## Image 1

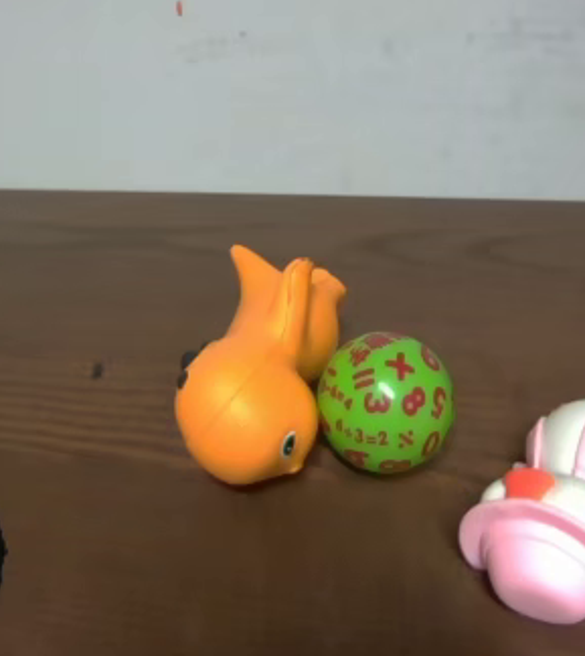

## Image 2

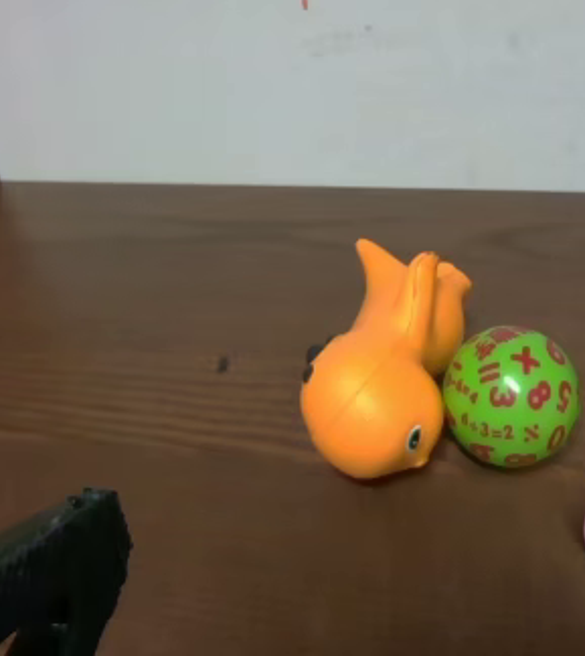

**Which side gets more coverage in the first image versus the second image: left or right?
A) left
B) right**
B) right

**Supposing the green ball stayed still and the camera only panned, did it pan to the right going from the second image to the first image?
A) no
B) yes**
B) yes

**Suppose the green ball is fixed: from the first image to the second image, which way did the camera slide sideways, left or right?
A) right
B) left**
B) left

